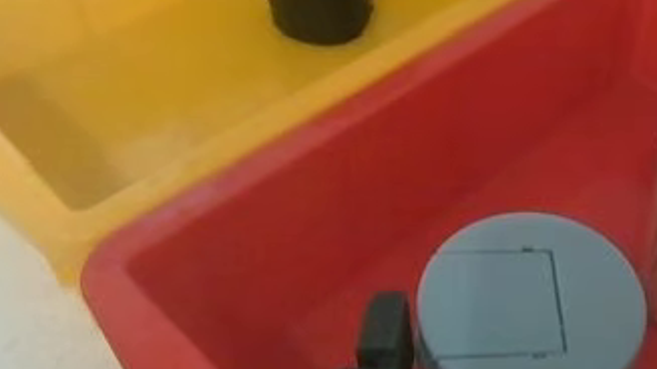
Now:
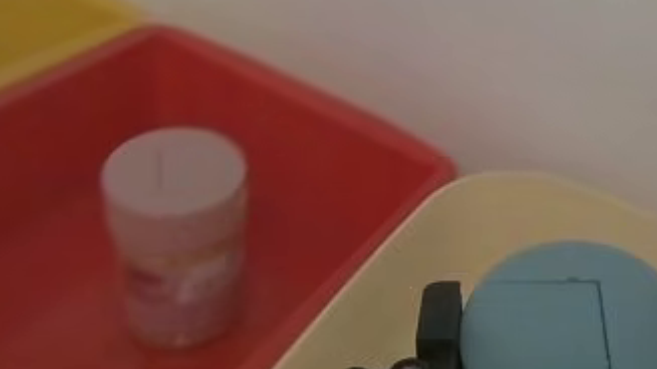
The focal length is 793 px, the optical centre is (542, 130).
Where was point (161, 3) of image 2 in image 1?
out of view
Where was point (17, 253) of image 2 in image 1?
[513, 193]
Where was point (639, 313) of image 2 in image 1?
moved
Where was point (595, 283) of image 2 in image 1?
moved
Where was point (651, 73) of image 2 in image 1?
out of view
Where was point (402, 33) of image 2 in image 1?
out of view
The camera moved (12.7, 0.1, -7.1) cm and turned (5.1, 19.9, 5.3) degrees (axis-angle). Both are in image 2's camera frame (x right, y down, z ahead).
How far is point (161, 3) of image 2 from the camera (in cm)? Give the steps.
Match in image 1: out of view, so can't triangulate
Estimated depth ≈ 47.8 cm
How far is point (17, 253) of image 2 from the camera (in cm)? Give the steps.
Match in image 1: (513, 193)
Lens distortion: too large to triangulate
Estimated depth ≈ 35.6 cm
